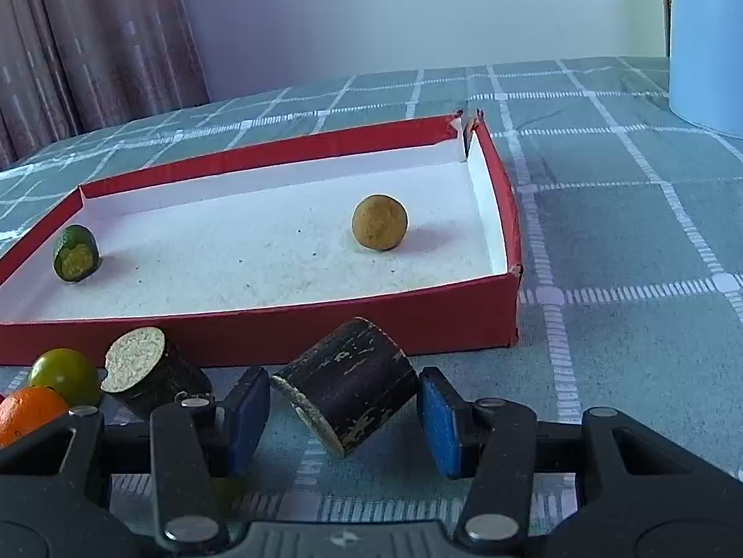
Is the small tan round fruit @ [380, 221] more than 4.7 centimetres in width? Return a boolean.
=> False
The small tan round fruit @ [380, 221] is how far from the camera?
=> 26.0 centimetres
